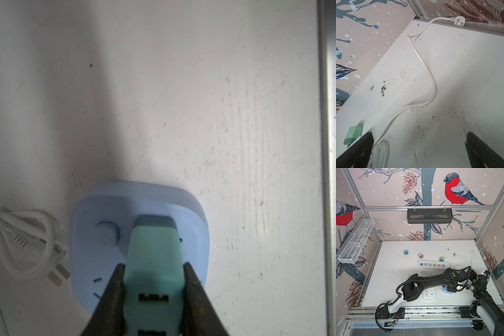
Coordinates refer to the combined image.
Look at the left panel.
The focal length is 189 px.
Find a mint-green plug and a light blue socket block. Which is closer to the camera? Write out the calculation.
Mint-green plug: pixel (154, 255), depth ≈ 8.5 cm
Light blue socket block: pixel (89, 247), depth ≈ 13.0 cm
Depths: 8.5 < 13.0
Closer to the camera: mint-green plug
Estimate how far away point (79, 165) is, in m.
0.150
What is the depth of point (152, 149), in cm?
13.9
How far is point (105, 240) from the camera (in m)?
0.124
